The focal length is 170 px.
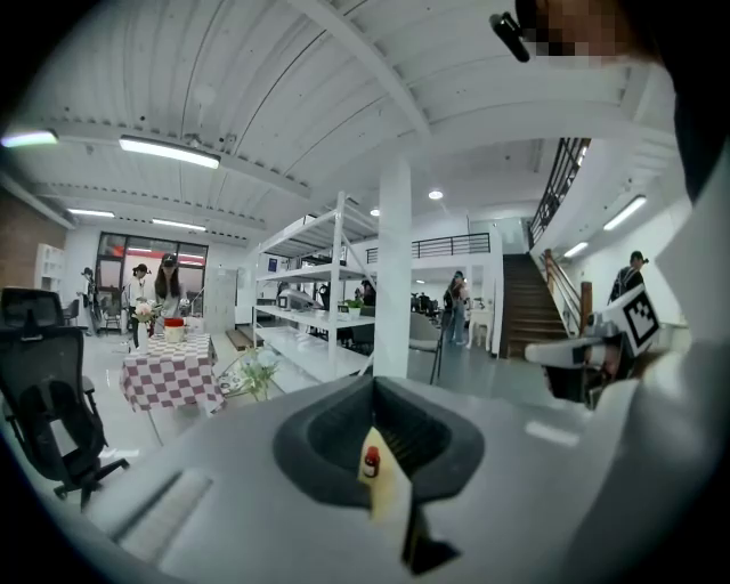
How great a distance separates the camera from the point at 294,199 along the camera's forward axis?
8.849 ft

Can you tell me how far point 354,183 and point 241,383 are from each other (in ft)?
7.729

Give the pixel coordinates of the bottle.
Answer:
[371,461]

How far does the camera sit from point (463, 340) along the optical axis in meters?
3.291

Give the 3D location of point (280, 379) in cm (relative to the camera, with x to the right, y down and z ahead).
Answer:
(-109.7, 109.4, 184.4)

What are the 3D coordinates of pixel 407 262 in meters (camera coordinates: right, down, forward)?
(0.345, -0.248, 1.496)

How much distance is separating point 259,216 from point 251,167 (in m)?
1.793

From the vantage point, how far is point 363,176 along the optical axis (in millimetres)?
1773

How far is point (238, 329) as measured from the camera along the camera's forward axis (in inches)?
161.59

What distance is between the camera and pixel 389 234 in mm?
1451

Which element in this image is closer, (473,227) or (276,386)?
(276,386)

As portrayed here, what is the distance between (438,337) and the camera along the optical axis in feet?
5.350

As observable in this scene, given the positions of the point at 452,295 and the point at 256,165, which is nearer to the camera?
the point at 256,165

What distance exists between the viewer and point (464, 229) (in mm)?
6201

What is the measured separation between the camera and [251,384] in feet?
1.613

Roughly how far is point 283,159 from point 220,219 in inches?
91.19

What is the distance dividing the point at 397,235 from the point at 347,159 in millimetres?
1312

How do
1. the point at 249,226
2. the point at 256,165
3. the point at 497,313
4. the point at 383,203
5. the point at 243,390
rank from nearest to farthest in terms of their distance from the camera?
the point at 243,390
the point at 383,203
the point at 256,165
the point at 497,313
the point at 249,226
